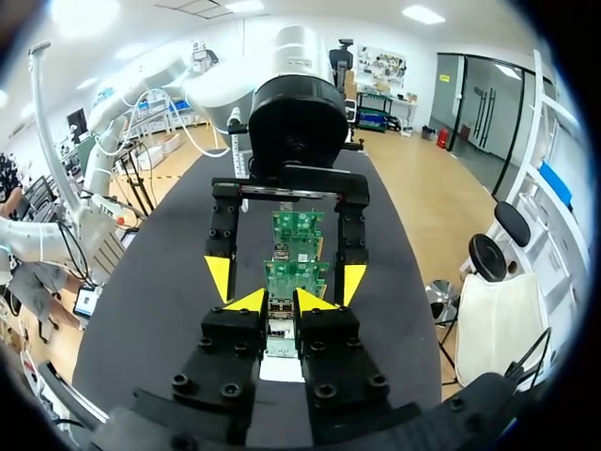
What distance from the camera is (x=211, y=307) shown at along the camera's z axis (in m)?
0.291

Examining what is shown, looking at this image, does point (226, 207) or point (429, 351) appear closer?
point (226, 207)

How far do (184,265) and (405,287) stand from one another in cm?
43.1

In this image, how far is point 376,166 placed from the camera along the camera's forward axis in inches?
86.95

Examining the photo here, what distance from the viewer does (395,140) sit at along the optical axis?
117.88 inches

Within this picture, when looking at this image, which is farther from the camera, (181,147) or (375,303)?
(181,147)

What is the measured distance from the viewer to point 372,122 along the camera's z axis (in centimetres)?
319.7

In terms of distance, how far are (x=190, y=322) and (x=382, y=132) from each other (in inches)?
161.13

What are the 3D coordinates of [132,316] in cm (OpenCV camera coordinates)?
(-29.4, 18.4, 25.4)

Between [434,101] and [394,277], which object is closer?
[394,277]

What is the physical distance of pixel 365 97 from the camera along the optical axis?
3023 millimetres

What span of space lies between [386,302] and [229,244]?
285 mm

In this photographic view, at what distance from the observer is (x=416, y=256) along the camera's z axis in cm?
125.3

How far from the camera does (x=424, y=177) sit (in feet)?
6.821

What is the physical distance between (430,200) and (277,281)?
218.1 centimetres

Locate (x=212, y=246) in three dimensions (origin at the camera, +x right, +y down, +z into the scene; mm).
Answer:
(-59, 21, 146)

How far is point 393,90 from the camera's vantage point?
2.940m
